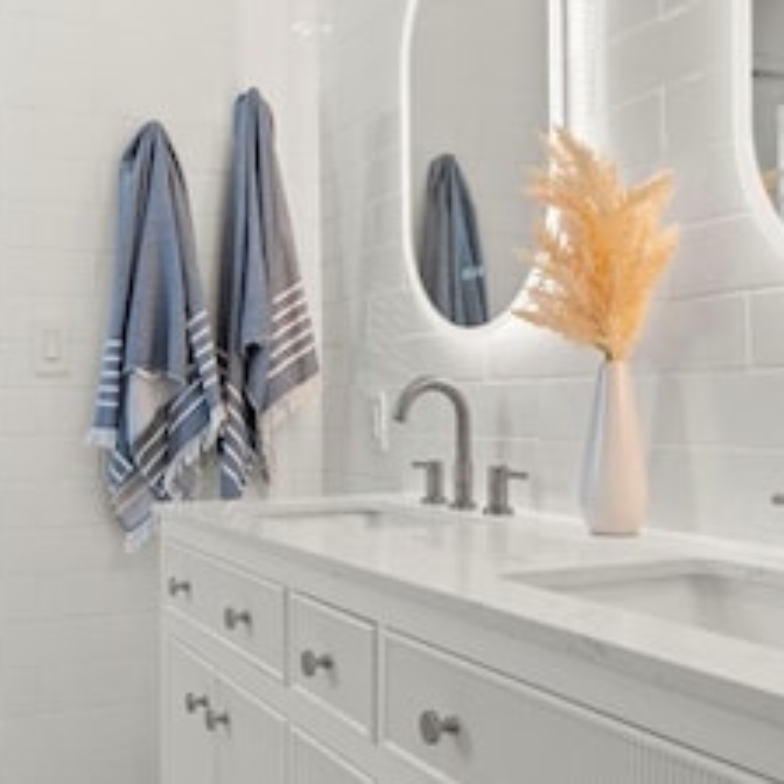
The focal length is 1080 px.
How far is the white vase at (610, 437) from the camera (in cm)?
151.6
